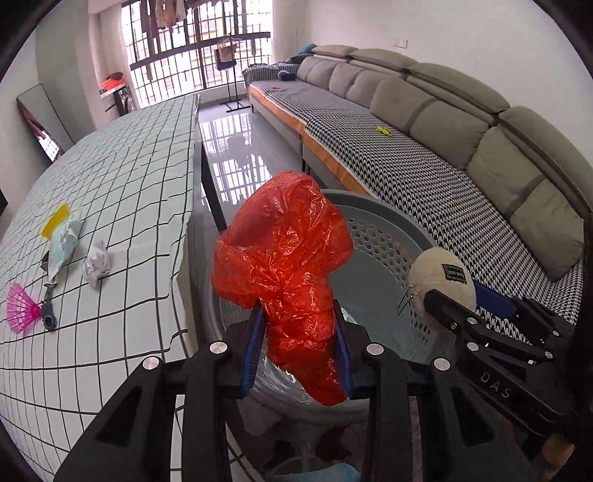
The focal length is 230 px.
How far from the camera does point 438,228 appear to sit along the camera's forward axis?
1.989ft

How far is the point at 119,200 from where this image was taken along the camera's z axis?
0.850ft

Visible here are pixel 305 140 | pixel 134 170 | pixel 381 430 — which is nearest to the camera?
pixel 381 430

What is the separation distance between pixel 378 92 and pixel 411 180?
0.874m

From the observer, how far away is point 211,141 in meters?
2.038

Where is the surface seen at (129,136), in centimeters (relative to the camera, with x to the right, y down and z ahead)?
(-46.7, -31.0, 44.5)

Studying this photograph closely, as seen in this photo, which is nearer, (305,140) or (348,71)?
(305,140)

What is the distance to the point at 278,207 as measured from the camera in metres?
0.122

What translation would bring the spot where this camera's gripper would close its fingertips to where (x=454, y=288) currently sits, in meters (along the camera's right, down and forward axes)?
(0.119, -0.004, 0.010)

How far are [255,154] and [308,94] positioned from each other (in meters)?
0.692

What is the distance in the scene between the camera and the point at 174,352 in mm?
131

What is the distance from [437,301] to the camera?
5.33 inches

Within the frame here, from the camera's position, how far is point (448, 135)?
2.914ft

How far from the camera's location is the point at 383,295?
327 mm

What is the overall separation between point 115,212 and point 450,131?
1.354m

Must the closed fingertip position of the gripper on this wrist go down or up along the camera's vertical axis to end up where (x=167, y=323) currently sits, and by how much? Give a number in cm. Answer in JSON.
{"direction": "down", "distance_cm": 2.5}

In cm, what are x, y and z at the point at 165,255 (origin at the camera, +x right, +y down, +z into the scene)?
(-12.6, 0.7, 19.2)

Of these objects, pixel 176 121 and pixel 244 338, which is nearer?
pixel 244 338

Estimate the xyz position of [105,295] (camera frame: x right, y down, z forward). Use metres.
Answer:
(-0.193, 0.047, 0.165)

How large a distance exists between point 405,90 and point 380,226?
1.330 m

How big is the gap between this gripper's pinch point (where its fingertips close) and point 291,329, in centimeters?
3.1

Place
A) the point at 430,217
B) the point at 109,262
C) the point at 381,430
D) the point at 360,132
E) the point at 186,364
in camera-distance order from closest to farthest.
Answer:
the point at 381,430, the point at 186,364, the point at 109,262, the point at 430,217, the point at 360,132

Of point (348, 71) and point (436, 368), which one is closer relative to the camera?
point (436, 368)

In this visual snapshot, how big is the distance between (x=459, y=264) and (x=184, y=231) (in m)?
0.249

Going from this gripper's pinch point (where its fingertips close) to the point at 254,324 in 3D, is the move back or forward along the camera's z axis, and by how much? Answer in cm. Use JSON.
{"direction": "back", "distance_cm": 3.8}

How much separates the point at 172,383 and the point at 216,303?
142 mm

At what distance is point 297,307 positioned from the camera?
4.04 inches
